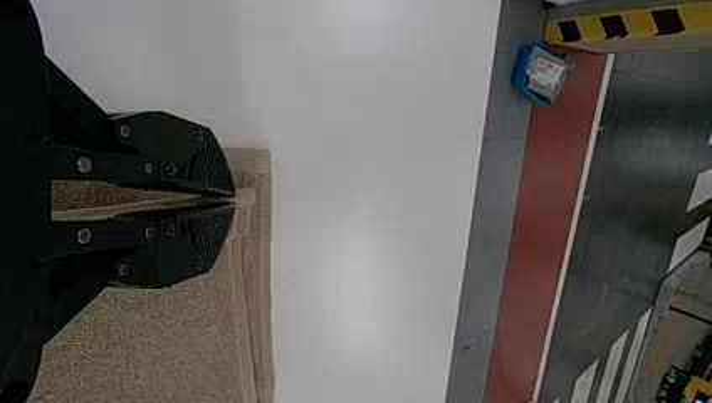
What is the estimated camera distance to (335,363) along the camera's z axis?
0.347 m

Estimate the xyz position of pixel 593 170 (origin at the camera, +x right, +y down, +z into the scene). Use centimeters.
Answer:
(177.4, -22.1, 269.5)

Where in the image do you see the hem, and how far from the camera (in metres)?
(259, 334), 0.263 metres

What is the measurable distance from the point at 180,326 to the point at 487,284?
2128 mm

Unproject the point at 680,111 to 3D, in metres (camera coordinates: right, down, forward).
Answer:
(3.347, -0.911, 3.710)

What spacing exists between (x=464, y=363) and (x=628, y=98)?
7.759 feet

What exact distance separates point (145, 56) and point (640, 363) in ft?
24.062

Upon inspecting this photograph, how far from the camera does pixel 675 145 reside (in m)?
3.900

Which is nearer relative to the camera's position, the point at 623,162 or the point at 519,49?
the point at 519,49

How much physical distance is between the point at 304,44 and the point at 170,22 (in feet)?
0.276

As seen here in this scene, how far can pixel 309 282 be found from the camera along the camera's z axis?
0.304 m

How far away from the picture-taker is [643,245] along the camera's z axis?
13.603 feet

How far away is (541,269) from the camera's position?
8.341 ft

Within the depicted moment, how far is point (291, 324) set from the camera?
303 mm

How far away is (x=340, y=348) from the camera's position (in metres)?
0.346

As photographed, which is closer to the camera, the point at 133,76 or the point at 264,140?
the point at 133,76

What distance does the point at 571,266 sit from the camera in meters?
2.898

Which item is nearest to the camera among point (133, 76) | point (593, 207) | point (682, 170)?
point (133, 76)
